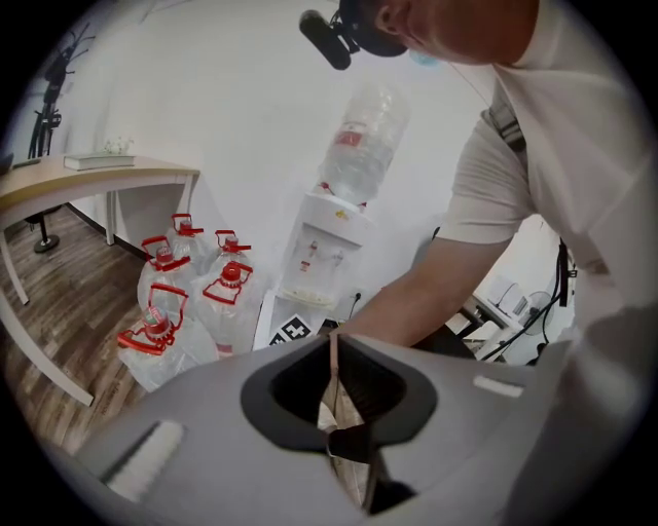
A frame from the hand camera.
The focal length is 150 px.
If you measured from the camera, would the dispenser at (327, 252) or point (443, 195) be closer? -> The dispenser at (327, 252).
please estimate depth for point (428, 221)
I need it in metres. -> Approximately 0.890 m.
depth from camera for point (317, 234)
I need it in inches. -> Approximately 22.0 in.
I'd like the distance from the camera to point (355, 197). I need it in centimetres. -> Approximately 59.6 cm.
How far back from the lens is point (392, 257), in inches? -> Approximately 38.0 in.
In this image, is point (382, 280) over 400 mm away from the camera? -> Yes.
